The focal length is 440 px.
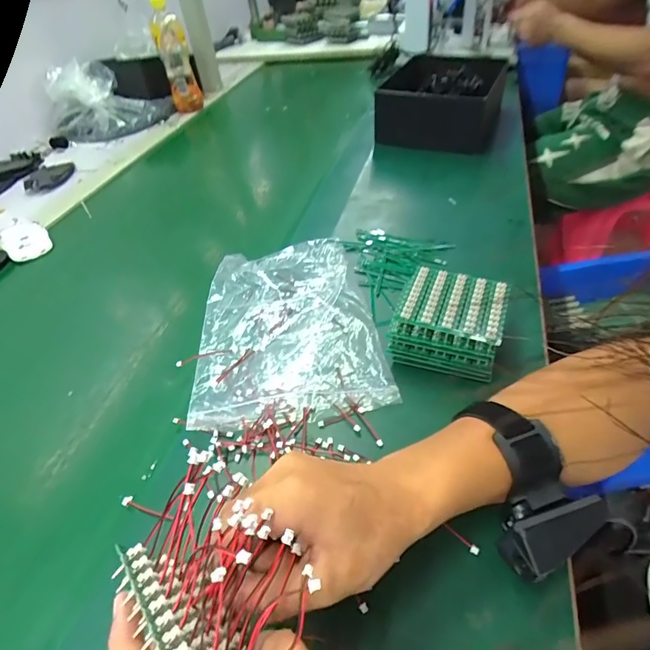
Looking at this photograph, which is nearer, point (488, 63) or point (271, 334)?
point (271, 334)

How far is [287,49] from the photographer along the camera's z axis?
1.39 m

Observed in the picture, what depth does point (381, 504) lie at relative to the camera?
23.9 centimetres

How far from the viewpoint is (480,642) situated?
0.839ft

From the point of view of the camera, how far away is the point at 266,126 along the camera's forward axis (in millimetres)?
1562

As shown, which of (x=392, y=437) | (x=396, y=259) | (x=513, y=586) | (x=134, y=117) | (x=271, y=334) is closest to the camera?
(x=513, y=586)

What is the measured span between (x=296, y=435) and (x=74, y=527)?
0.596ft

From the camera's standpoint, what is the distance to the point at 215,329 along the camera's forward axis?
1.459ft

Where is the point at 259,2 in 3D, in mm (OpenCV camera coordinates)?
(-212, -1051, 1389)

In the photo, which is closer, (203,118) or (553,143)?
(203,118)

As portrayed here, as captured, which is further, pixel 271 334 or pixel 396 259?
pixel 396 259

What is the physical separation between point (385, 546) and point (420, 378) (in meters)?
0.18

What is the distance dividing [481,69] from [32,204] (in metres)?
1.03

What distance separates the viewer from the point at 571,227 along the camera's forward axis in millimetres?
1264

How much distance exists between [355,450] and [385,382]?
0.07m

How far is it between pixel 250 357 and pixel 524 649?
0.951 feet

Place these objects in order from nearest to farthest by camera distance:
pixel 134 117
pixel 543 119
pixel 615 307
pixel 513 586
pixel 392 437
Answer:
1. pixel 513 586
2. pixel 392 437
3. pixel 615 307
4. pixel 134 117
5. pixel 543 119

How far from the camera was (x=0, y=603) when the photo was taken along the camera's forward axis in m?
0.31

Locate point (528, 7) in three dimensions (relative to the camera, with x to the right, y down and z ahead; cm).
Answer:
(55.7, -86.7, 115.5)

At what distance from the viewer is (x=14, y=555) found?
0.33 meters

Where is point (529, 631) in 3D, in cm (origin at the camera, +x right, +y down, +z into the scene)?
(11.8, 17.7, 25.6)

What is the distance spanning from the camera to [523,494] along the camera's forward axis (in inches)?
10.74
